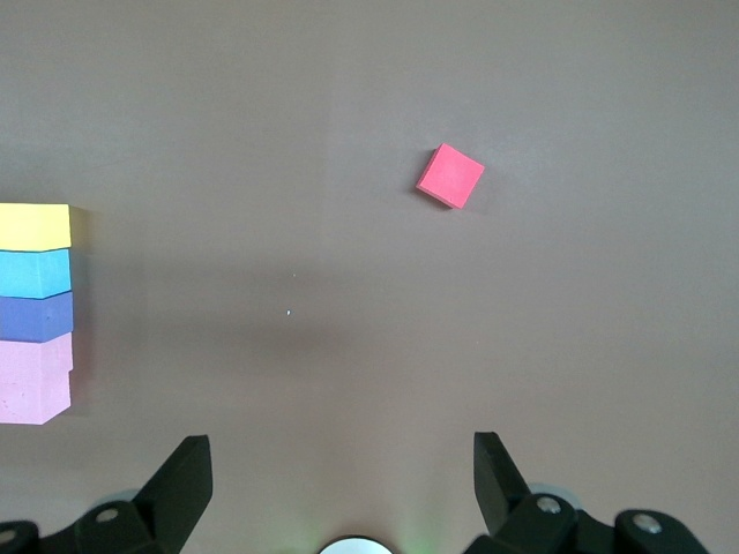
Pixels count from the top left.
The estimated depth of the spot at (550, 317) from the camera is 25.3 in.
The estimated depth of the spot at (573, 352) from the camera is 25.6 in.
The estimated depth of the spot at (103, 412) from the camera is 26.6 in.
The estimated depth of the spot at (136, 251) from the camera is 24.9 in.
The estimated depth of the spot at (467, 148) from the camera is 23.8 in.
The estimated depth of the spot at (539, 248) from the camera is 24.6 in.
